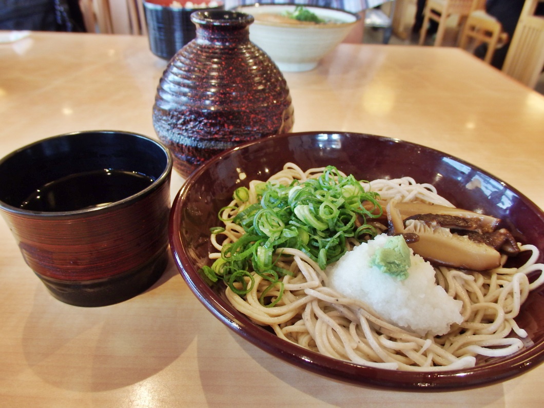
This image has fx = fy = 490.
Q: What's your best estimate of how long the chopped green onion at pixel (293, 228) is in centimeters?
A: About 9.6 centimetres, I think.
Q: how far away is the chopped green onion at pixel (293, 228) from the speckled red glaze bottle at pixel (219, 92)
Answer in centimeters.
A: My estimate is 9.2 centimetres.
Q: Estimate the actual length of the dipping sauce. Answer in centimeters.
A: Approximately 7.0 centimetres.
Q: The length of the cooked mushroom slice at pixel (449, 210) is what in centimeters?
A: It comes to about 5.5 centimetres.
